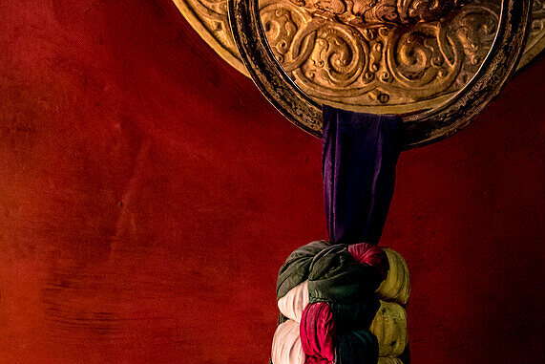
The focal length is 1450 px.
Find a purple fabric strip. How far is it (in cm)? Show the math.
Location: (358, 173)
Edges: (355, 241), (362, 114)
Size in pixels = sqrt((362 - 355)^2 + (241 - 114)^2) = 127 px
Actual size ≈ 7.3 cm
Depth = focal length * actual size / size in pixels = 1450 * 7.3 / 127 = 83.3 cm
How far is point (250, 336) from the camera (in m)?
0.973
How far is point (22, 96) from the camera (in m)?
0.997
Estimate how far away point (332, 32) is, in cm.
97.3
